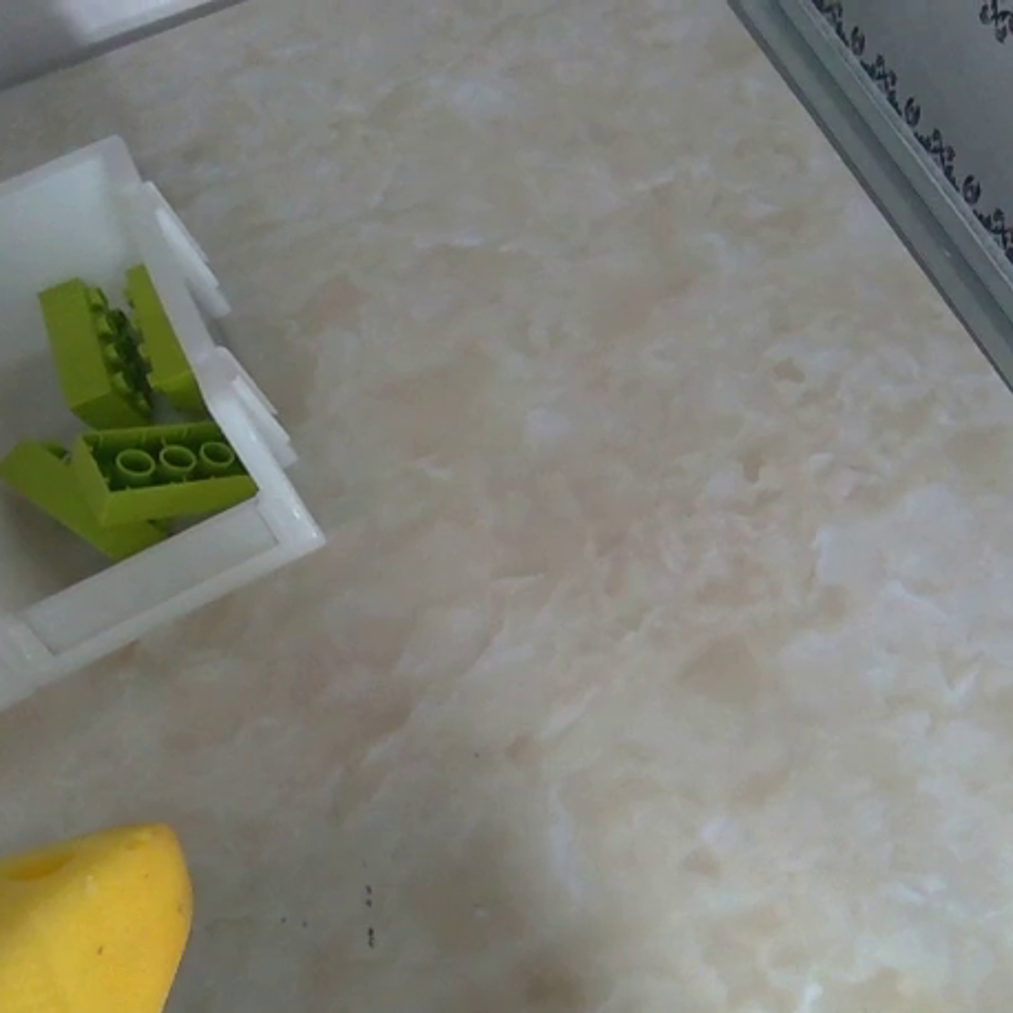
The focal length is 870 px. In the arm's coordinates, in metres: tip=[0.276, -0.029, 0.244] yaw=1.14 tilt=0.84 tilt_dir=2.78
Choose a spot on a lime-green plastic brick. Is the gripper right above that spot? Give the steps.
Lime-green plastic brick: pixel (171, 374)
Where the gripper would land: (667, 883)
Error right in the picture ≈ -0.199 m
Error up in the picture ≈ 0.198 m
Picture right, in the arm's axes = (cos(yaw), sin(yaw)) = (cos(1.14), sin(1.14)) = (0.418, 0.909)
Picture up, in the arm's axes = (-sin(yaw), cos(yaw)) = (-0.909, 0.418)
Move = error right × picture right + error up × picture up = -0.199 × (0.418, 0.909) + 0.198 × (-0.909, 0.418) = (-0.263, -0.098) m
Target = tip + move = (0.276, -0.029) + (-0.263, -0.098) = (0.013, -0.127) m
Length of the move = √((-0.263)² + (-0.098)²) = 0.281 m
Lined up (within 0.02 m)? 0.281 ≥ 0.02, so no
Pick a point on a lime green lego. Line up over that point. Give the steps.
Lime green lego: pixel (164, 470)
Where the gripper would land: (667, 883)
Error right in the picture ≈ -0.189 m
Error up in the picture ≈ 0.151 m
Picture right, in the arm's axes = (cos(yaw), sin(yaw)) = (cos(1.14), sin(1.14)) = (0.418, 0.909)
Picture up, in the arm's axes = (-sin(yaw), cos(yaw)) = (-0.909, 0.418)
Move = error right × picture right + error up × picture up = -0.189 × (0.418, 0.909) + 0.151 × (-0.909, 0.418) = (-0.216, -0.109) m
Target = tip + move = (0.276, -0.029) + (-0.216, -0.109) = (0.060, -0.138) m
Length of the move = √((-0.216)² + (-0.109)²) = 0.242 m
Lined up already (within 0.02 m)? 0.242 ≥ 0.02, so no
